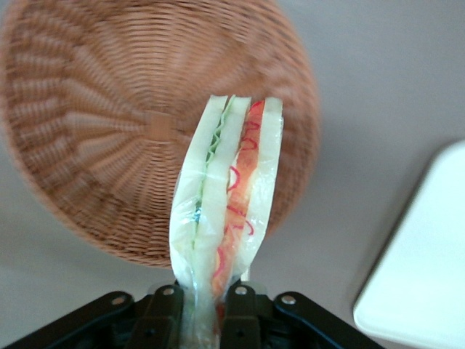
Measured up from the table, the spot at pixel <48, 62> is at 2.6cm.
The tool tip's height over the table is 16.3cm.
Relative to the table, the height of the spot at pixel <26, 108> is 4.0cm.
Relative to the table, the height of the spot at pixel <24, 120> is 4.3cm.
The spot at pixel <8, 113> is 5.2cm above the table.
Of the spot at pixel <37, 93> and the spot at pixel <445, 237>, the spot at pixel <445, 237> is lower.
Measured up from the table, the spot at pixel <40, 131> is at 3.2cm.
